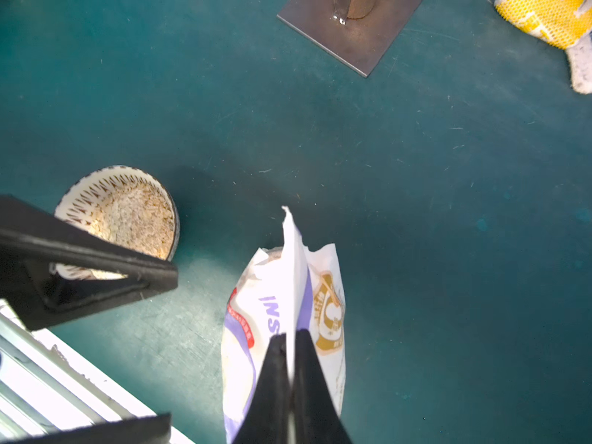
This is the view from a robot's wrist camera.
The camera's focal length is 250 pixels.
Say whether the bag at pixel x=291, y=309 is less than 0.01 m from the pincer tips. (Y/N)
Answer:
N
